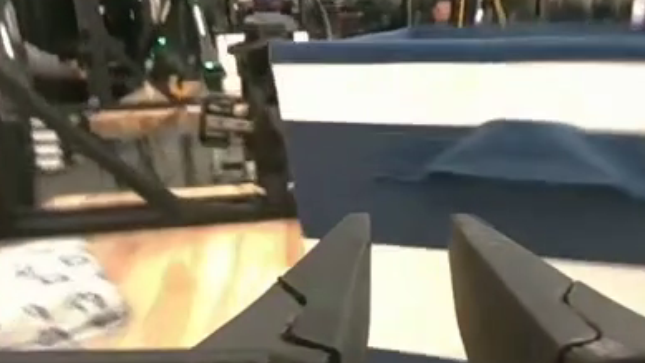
Check which of pixel <19, 141> and the basket at <589, 138> is farther from the camera.
a) the basket at <589, 138>
b) pixel <19, 141>
Answer:
b
How far does the camera sit from pixel <443, 88>?
a) 17.1in
b) 31.0in
c) 9.4in
Answer:
c
So which is further, pixel <362, 194> or pixel <10, 146>?
a) pixel <362, 194>
b) pixel <10, 146>
Answer:
b
Tell me by how much pixel <20, 154> is farther from the camera than pixel <271, 329>.
a) 15.7in
b) 28.1in
Answer:
b
How far into the scene is the packet at <35, 285>, counting from the camera?
a) 20.3in
b) 41.0in
Answer:
a
What's the depth to pixel <387, 251>?
a) 11.0in
b) 7.0in
c) 17.3in
d) 27.2in
Answer:
a
